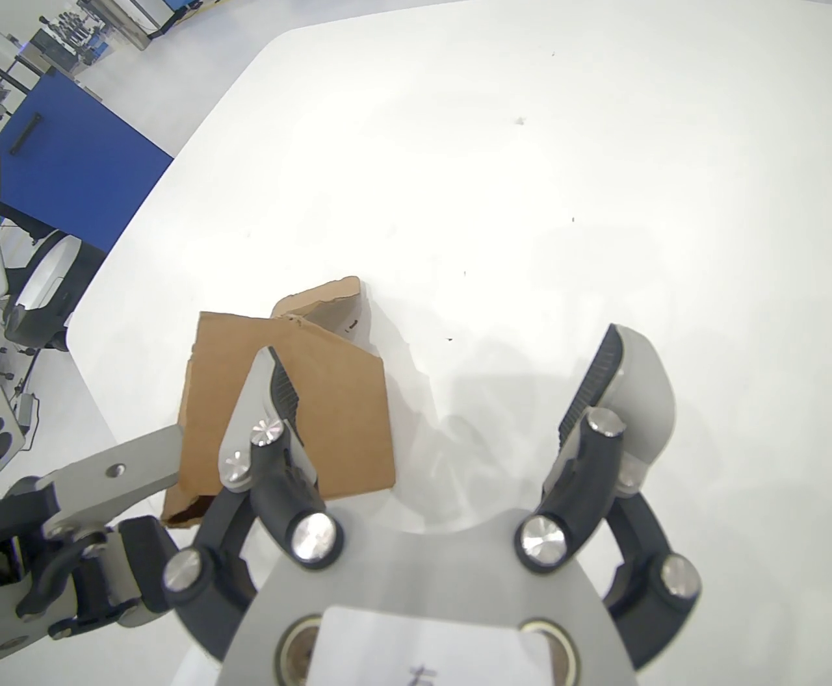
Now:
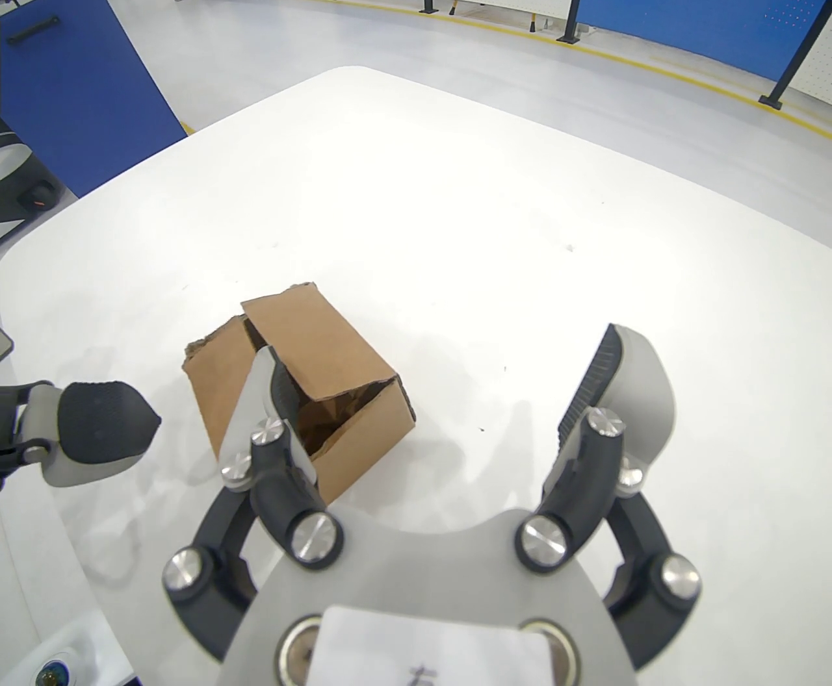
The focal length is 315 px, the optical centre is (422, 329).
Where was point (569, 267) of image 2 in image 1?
[523, 144]
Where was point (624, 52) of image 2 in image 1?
out of view
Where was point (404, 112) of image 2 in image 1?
[335, 57]
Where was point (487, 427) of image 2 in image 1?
[456, 337]
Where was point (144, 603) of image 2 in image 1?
hidden
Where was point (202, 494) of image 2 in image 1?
hidden
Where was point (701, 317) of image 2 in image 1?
[690, 142]
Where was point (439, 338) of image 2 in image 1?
[399, 268]
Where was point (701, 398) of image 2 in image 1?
[698, 236]
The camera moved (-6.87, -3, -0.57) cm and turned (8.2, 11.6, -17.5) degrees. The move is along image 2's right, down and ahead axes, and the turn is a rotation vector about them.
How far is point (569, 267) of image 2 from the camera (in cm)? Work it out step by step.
Same point in image 1: (523, 144)
Lens distortion: small
Corrected for the turn = (523, 144) rotated by (-8.2, -11.6, 17.5) degrees = (491, 232)
Shift in x = 491 - 569 = -78 px
Pixels from centre = 491 - 422 = 69 px
Depth = (focal length * move right - pixels from centre * move ahead) / shift = (315 * (-6.87) - 69 * (-0.57)) / (-78) = (-2164.05 - (-39.33)) / (-78) = -2124.72 / (-78) = 27.2 cm
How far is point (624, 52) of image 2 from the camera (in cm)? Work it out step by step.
Same point in image 1: out of view, so can't triangulate
Estimated depth: about 212.0 cm
